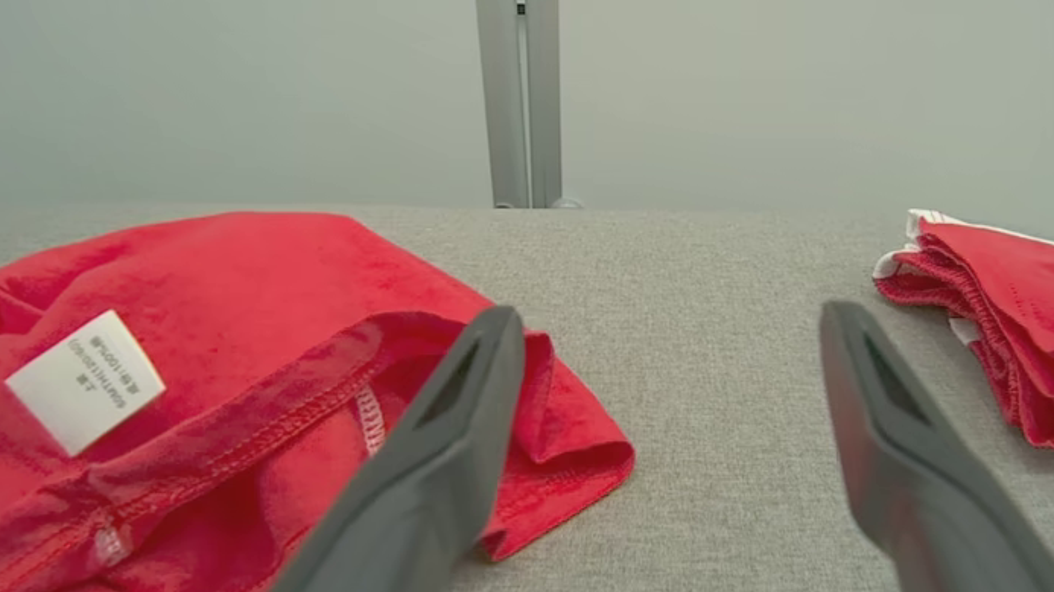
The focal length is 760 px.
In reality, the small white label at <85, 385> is 3.2 cm wide.
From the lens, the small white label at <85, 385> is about 19.4 cm away.
